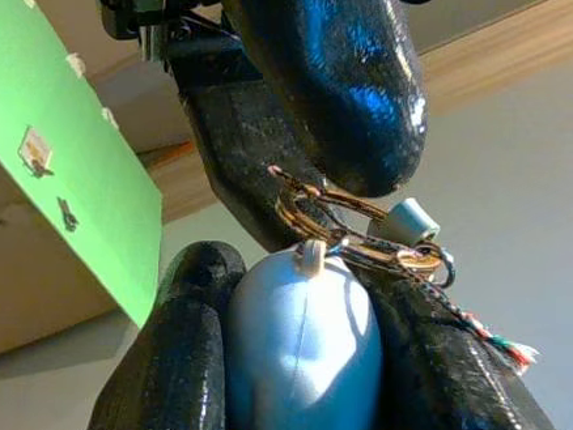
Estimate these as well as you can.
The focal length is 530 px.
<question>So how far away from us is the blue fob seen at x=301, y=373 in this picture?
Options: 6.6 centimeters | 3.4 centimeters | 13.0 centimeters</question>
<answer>6.6 centimeters</answer>
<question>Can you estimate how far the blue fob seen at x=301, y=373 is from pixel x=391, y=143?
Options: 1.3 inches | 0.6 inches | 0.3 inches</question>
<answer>1.3 inches</answer>
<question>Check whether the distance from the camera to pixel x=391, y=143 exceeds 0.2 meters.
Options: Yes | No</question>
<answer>No</answer>
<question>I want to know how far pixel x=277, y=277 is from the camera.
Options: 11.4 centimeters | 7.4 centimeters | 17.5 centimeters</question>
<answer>7.4 centimeters</answer>
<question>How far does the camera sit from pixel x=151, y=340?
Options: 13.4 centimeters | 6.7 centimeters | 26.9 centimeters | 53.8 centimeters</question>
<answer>6.7 centimeters</answer>
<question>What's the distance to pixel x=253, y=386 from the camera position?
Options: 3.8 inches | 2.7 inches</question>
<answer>2.7 inches</answer>
